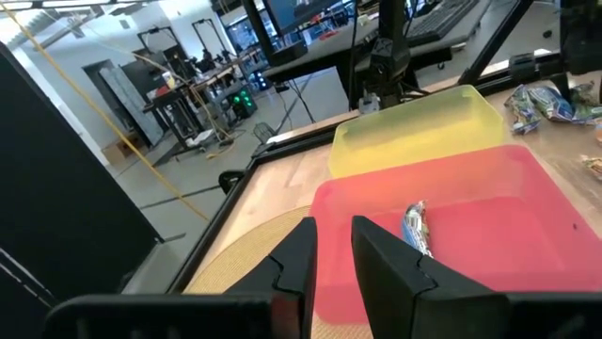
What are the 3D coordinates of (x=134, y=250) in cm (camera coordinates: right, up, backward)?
(-140.6, -64.9, -252.6)

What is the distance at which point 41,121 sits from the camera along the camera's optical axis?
212.6cm

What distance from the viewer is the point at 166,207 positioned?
3.474 meters

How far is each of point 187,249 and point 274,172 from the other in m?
2.053

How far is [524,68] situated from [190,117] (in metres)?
4.982

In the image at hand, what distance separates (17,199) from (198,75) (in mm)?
3616

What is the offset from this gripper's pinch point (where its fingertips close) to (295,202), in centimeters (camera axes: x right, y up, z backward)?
(-2.4, -3.7, -46.6)

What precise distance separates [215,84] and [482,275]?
5.252 meters

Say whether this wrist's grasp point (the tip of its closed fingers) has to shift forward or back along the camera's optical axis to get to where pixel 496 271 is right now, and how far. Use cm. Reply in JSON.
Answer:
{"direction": "forward", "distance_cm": 19.2}

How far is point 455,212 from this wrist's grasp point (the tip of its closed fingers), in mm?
336

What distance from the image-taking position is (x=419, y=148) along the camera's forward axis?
535mm

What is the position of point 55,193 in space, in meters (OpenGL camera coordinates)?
(-1.705, -0.140, -2.069)

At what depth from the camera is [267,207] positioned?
0.606m

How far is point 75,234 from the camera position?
2114 millimetres

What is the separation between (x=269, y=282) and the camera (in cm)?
6.1

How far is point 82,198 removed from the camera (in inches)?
88.09

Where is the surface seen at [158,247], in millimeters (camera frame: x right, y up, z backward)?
(-1300, -664, -2720)

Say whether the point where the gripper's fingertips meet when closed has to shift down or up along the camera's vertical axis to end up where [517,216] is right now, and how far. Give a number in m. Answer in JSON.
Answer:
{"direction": "down", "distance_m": 0.030}

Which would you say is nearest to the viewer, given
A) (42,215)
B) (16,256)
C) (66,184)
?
(16,256)

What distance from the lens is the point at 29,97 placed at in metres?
2.095

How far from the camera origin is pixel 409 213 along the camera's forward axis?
38.1 cm

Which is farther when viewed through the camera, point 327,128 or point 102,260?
point 102,260

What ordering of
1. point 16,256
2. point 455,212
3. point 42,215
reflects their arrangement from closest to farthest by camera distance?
1. point 455,212
2. point 16,256
3. point 42,215

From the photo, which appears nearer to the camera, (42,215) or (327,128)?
(327,128)

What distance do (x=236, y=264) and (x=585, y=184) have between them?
0.472m

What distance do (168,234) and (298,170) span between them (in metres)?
2.586
